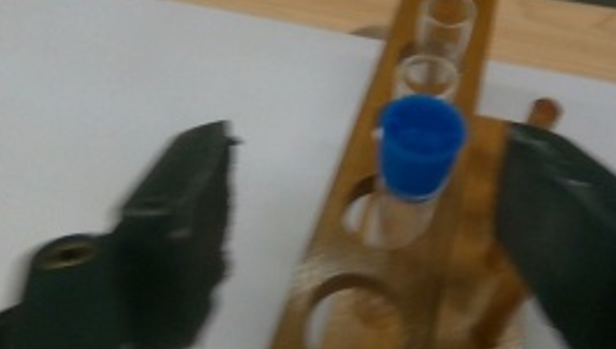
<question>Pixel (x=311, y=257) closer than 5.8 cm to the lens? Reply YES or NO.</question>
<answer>NO</answer>
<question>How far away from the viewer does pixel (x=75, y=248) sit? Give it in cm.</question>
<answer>Approx. 6.9 cm</answer>
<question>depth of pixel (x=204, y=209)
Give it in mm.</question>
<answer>Approx. 78 mm</answer>
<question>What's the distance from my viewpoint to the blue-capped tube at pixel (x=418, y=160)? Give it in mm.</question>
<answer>Approx. 83 mm</answer>
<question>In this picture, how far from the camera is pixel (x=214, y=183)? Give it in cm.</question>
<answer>Approx. 8.4 cm</answer>
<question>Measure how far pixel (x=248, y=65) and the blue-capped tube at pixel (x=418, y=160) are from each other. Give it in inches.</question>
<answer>Approx. 8.9 in</answer>
